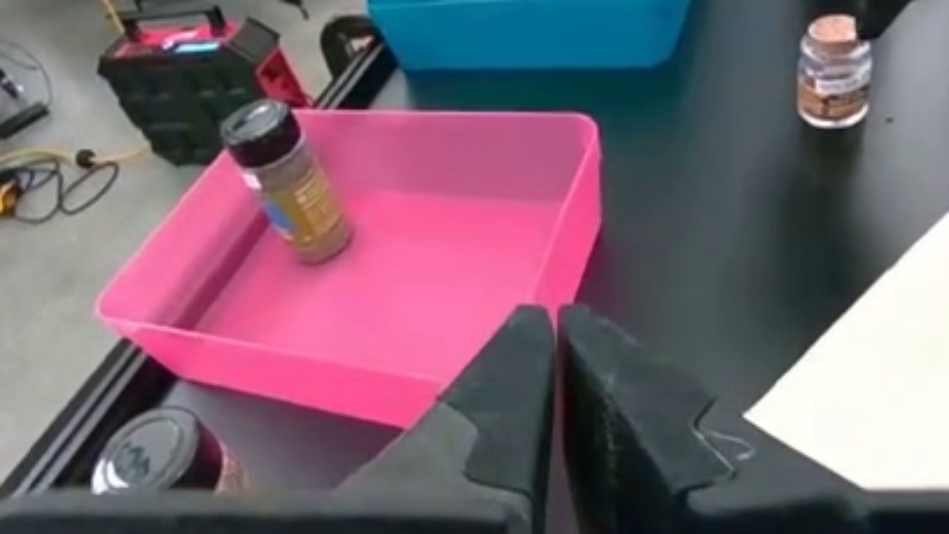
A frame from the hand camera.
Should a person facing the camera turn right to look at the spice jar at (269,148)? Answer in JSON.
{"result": "yes"}
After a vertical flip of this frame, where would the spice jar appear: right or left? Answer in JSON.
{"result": "left"}
